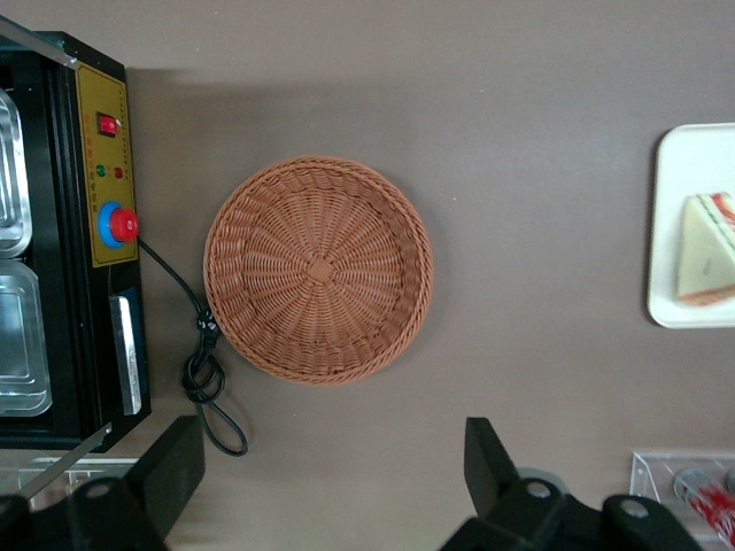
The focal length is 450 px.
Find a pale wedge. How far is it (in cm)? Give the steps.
Location: (703, 264)
Endpoints: (705, 194), (705, 305)
Span in pixels = 305 − 194 = 111 px
Physical span ≈ 14.7 cm
Distance from the camera = focal length × physical span ÷ span in pixels = 450 × 14.7 ÷ 111 = 59.6 cm
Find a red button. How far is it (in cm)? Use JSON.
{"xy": [116, 224], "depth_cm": 53.2}
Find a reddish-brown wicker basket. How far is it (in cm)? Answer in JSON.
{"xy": [318, 270], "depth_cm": 60.2}
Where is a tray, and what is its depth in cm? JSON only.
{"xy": [680, 172], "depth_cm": 57.8}
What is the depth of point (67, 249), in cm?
49.1
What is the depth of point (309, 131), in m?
0.59
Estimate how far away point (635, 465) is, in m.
0.64
